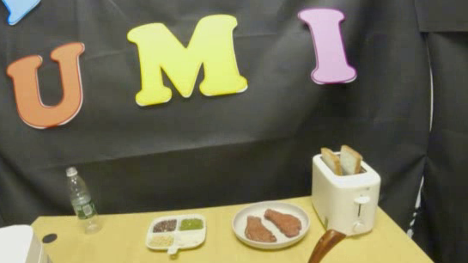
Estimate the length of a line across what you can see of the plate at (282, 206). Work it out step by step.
Physical size ≈ 19.8 cm
Opposite edges: (233, 225), (309, 225)
Apparent size = 309 − 233 = 76 px
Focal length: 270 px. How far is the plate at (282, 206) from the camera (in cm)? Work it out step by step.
Depth = focal length × physical size ÷ apparent size = 270 × 19.8 ÷ 76 = 70.3 cm
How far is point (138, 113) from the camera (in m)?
0.82
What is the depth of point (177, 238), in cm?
67.6
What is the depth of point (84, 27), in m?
0.71
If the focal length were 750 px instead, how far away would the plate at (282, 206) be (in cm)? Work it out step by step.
Depth = focal length × physical size ÷ apparent size = 750 × 19.8 ÷ 76 = 195.4 cm
